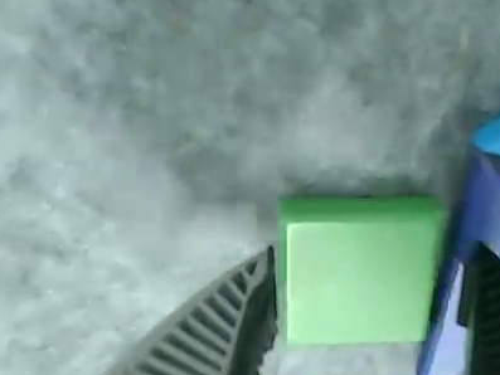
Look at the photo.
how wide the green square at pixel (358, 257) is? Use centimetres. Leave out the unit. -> 3.4
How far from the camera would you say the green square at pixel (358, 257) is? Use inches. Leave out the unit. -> 4.7
